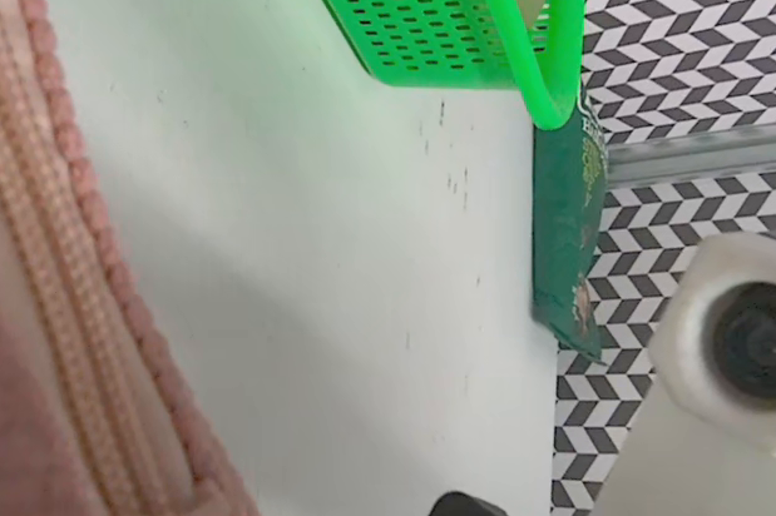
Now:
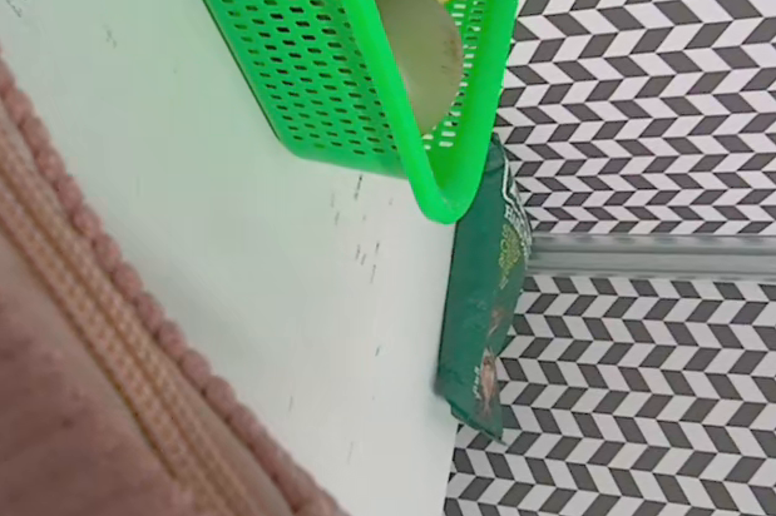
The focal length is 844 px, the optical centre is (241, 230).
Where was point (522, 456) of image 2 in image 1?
[624, 374]
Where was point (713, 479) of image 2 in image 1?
out of view
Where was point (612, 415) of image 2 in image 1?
hidden
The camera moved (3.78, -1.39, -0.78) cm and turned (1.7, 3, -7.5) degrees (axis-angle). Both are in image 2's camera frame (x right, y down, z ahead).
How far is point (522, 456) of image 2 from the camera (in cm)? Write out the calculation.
Same point in image 1: (624, 374)
Lens distortion: small, but non-square pixels can throw off triangulation
Depth ≈ 86.9 cm
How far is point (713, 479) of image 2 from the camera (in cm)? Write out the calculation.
Same point in image 1: out of view, so can't triangulate
Depth ≈ 79.9 cm
